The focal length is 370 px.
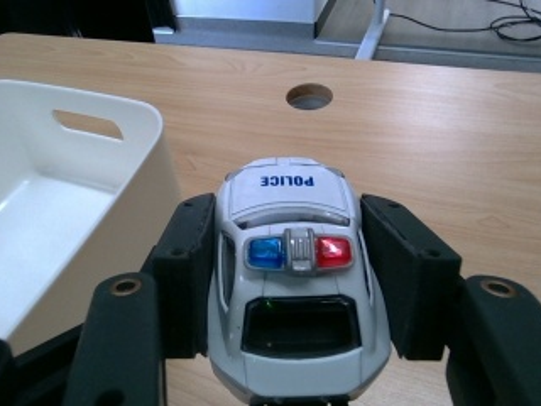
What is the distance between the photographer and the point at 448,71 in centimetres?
40.3

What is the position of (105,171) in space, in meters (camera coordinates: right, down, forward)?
(-0.144, -0.027, 0.314)

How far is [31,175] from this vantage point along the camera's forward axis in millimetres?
338

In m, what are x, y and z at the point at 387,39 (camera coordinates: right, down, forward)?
(0.527, -0.735, 1.671)

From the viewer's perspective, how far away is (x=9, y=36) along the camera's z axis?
22.67 inches

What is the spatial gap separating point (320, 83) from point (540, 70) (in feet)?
4.784

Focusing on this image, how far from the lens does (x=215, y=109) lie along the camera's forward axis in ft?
1.294

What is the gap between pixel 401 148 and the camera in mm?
332

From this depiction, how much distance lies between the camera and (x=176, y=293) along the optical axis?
2.86 inches

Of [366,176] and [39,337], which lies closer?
[39,337]

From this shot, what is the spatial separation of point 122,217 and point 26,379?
14.8 cm

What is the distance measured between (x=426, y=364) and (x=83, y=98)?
290 millimetres

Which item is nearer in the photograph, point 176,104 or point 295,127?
point 295,127

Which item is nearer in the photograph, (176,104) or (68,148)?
(68,148)

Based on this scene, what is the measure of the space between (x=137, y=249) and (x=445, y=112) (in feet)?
1.008

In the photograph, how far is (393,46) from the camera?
1.634 m

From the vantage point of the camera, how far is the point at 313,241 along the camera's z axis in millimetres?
81
